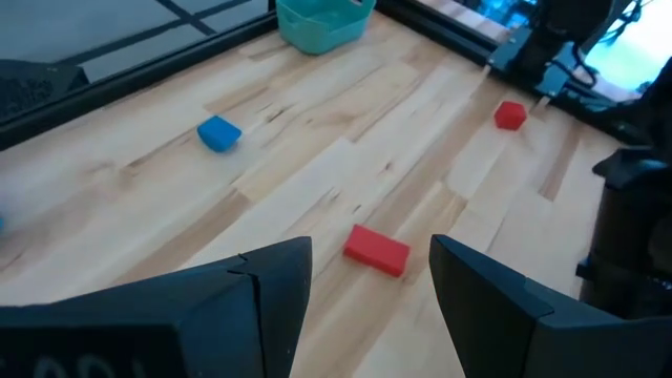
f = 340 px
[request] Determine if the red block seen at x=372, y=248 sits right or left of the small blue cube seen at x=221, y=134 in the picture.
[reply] right
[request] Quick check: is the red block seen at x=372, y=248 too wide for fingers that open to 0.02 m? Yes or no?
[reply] Yes
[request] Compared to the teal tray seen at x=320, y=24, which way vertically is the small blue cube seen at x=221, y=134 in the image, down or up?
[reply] down
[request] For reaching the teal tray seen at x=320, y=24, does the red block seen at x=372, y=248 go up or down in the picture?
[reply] up
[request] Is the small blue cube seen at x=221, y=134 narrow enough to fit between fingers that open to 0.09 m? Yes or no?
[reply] Yes
